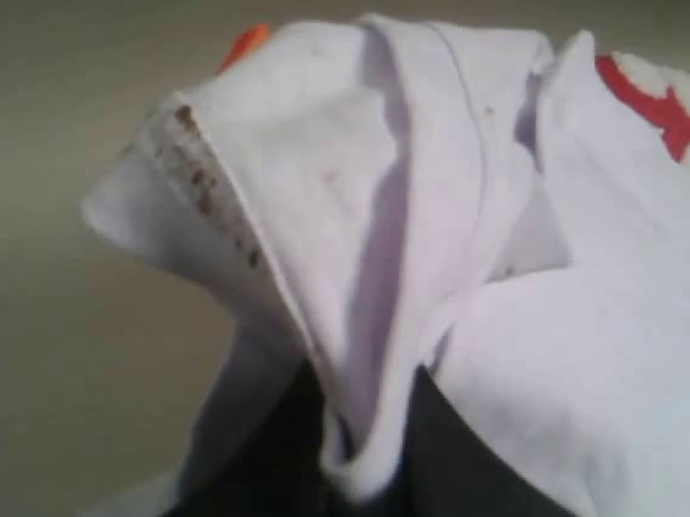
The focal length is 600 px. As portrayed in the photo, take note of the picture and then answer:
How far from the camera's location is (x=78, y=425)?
0.279 metres

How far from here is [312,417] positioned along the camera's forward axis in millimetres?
87

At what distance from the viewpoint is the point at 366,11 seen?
334 millimetres

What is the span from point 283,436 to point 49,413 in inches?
9.50

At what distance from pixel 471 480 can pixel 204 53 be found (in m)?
0.330

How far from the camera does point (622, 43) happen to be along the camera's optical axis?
11.47 inches

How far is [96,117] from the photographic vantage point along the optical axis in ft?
1.134

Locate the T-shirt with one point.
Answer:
[337, 209]

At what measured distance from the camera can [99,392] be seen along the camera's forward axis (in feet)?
0.927

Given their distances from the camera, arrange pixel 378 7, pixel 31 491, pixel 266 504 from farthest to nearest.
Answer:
pixel 378 7 → pixel 31 491 → pixel 266 504

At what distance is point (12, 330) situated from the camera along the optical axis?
30.4 centimetres

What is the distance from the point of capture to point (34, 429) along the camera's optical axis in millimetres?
283

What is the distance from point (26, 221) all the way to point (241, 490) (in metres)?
0.306

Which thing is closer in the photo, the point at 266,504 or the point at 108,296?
the point at 266,504

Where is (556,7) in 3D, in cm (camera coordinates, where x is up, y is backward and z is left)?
(13.0, -30.7, -11.0)

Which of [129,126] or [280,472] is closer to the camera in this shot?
[280,472]

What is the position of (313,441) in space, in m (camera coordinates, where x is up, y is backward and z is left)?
(-0.024, -0.081, 0.004)

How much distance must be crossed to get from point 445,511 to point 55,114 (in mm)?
358

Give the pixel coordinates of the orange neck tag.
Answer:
(244,44)
